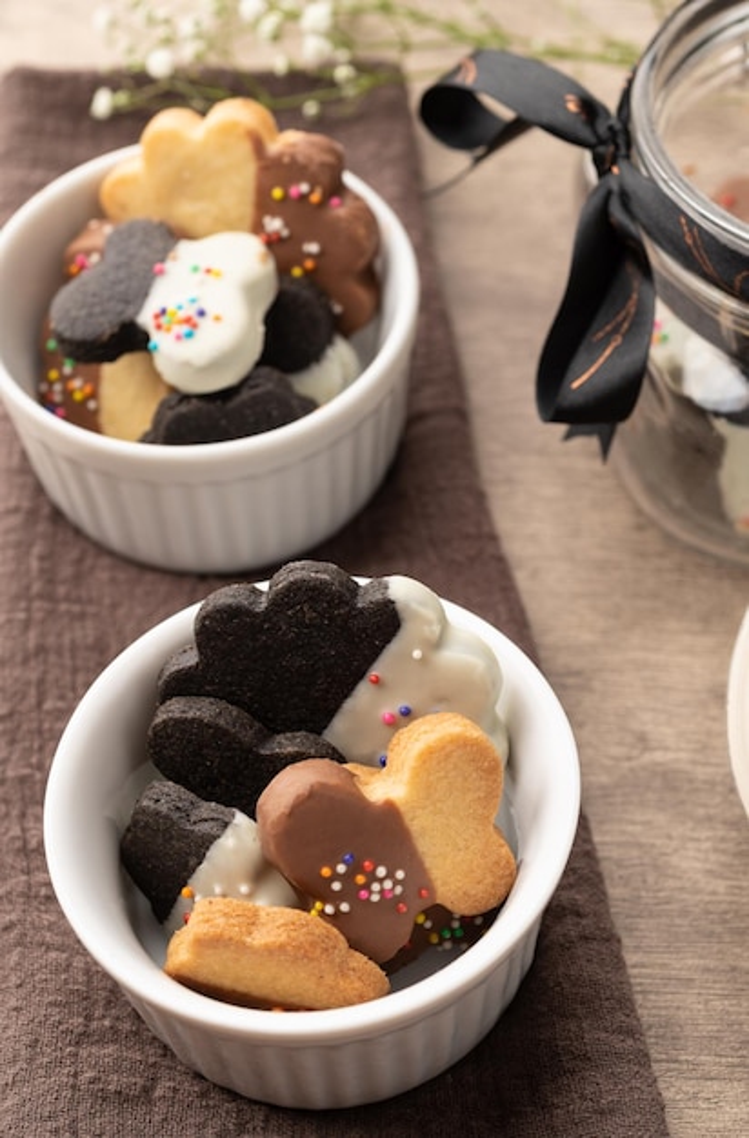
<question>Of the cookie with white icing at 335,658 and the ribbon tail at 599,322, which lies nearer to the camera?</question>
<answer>cookie with white icing</answer>
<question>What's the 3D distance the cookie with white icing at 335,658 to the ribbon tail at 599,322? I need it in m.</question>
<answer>0.109</answer>
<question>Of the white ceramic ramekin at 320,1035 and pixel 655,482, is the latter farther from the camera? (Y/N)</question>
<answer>Y</answer>
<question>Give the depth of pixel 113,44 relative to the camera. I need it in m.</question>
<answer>0.598</answer>
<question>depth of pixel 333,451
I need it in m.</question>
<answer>0.482</answer>
